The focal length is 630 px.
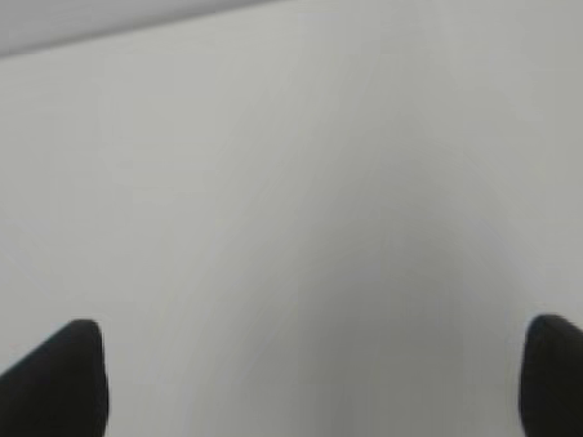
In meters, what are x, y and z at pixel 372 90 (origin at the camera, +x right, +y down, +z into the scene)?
(0.045, -0.071, 0.348)

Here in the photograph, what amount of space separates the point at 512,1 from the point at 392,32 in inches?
2.65

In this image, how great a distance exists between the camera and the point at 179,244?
1.117 feet

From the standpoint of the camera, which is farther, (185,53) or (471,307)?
(185,53)

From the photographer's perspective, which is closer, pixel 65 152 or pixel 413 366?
pixel 413 366

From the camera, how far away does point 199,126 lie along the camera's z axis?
373 mm

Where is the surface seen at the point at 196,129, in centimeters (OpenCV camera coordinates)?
(-5.6, -5.3, 37.2)

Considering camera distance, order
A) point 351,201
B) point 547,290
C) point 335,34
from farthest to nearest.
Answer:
1. point 335,34
2. point 351,201
3. point 547,290

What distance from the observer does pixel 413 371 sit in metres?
0.278

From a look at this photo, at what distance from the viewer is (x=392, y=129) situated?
333 mm

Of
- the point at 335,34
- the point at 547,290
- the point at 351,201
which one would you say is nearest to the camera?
the point at 547,290

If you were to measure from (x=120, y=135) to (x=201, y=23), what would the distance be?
9.4 cm

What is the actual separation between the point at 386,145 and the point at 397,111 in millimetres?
22

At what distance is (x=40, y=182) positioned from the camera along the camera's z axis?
38.9 cm

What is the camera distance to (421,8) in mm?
364

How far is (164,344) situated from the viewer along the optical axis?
31.8cm

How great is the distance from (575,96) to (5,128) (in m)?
0.346

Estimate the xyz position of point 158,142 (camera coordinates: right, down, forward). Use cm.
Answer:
(-8.0, -4.5, 37.7)

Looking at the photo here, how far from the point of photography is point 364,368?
28.5 cm

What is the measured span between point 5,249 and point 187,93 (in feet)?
0.457

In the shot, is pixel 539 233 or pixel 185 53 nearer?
pixel 539 233

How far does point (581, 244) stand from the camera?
0.919ft

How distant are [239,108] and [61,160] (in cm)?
11.7
